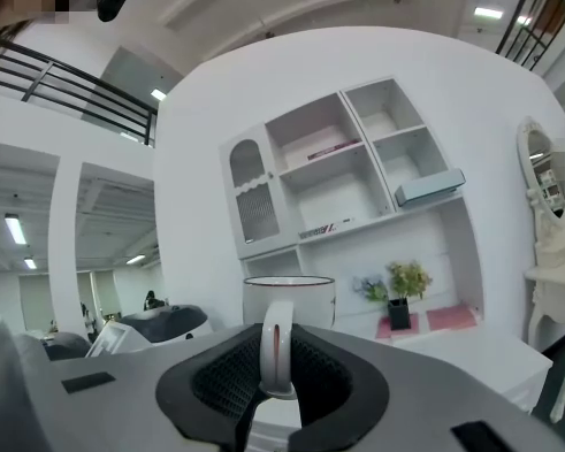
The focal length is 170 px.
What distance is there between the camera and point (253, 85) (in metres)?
1.258

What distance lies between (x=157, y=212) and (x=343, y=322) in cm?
196.6

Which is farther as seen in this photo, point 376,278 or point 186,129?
point 186,129

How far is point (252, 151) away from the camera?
85.6 cm

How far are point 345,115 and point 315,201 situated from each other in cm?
47.9

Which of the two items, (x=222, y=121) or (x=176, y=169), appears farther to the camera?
(x=176, y=169)

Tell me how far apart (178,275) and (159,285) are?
550.9 centimetres

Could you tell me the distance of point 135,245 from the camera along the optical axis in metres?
3.876

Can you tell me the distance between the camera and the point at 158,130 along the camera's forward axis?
74.05 inches

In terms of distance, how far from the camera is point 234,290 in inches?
44.42

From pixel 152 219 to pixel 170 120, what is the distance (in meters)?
1.926

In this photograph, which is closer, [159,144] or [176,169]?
[176,169]

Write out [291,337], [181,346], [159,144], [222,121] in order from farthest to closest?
[159,144] > [222,121] > [291,337] > [181,346]

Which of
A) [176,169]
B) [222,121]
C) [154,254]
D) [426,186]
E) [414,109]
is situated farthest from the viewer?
[154,254]

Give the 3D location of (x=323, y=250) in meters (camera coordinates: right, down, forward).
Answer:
(0.224, 0.130, 0.921)

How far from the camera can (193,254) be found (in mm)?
1314

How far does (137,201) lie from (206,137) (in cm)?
170.0

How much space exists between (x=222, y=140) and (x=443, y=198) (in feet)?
4.802

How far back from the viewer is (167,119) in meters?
1.817

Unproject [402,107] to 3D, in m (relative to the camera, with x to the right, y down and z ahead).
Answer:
(0.590, -0.599, 0.680)

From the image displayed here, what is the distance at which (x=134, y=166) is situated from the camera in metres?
1.497

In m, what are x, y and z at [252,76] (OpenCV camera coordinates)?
(-0.264, -1.340, 1.289)

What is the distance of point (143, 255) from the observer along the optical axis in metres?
4.397
